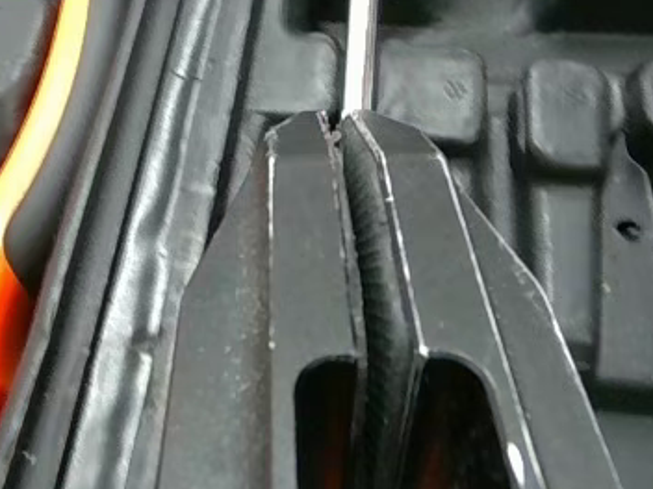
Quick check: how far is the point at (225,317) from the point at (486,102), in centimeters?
6.9 centimeters.
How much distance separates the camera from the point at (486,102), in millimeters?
115 millimeters.
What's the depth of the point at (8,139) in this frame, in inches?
4.0 inches.
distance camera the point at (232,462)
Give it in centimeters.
5.4 centimeters.
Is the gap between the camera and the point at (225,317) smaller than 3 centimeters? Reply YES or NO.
NO.
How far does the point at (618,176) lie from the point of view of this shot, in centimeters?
11.2 centimeters.
